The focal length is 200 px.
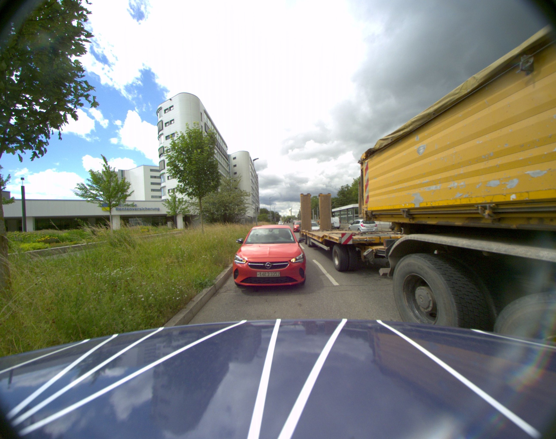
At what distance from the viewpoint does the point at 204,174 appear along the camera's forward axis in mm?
10916

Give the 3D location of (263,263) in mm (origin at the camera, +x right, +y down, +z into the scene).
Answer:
(-324, 882, 4143)

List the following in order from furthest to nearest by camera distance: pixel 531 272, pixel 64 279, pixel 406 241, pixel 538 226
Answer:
pixel 64 279, pixel 406 241, pixel 531 272, pixel 538 226

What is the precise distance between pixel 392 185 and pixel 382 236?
4.56 m

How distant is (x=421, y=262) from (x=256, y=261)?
9.54ft

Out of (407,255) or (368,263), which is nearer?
(407,255)

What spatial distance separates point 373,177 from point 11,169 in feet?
19.9

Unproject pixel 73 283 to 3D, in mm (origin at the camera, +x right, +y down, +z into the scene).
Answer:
(-4248, 1269, 4027)

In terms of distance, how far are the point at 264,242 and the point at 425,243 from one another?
452 centimetres

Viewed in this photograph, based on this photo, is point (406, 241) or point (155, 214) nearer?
point (406, 241)

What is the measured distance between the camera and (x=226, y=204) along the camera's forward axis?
62.9 ft

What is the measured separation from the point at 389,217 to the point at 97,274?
681cm

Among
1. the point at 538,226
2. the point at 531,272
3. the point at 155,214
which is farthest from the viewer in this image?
the point at 155,214

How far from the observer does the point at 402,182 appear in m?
2.39

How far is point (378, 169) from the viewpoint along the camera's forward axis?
116 inches

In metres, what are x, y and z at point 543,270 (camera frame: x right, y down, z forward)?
(1.86, 0.34, 1.37)

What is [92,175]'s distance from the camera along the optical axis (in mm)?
14906

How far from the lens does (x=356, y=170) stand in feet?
11.7

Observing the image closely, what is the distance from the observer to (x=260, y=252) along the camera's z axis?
4679 millimetres

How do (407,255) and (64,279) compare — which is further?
(64,279)

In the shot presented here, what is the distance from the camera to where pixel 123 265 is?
5270 millimetres

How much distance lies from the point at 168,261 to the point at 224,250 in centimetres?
186

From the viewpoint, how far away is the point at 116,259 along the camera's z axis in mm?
5463
